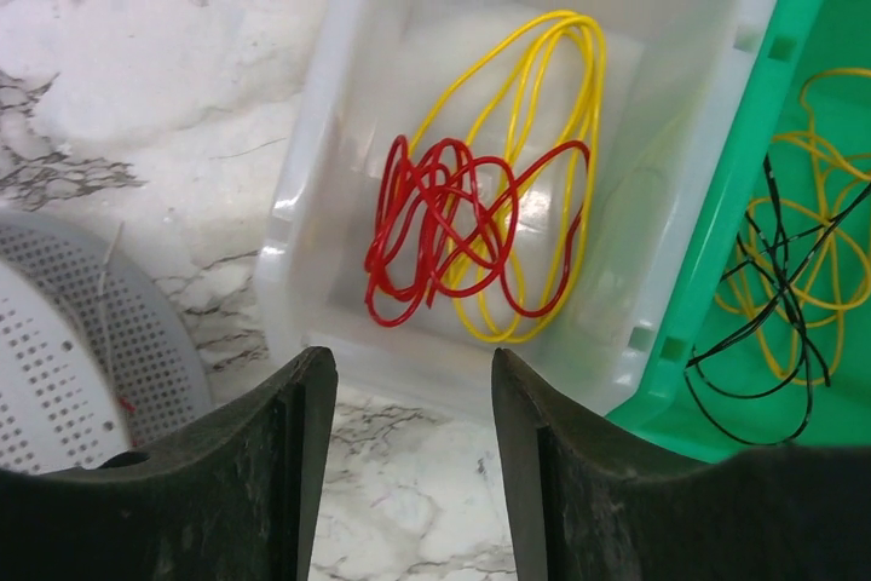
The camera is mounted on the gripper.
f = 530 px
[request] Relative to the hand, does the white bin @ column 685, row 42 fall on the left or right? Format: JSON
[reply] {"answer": "right"}
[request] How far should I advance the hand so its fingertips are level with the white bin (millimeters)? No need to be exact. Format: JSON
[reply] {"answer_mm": 94}
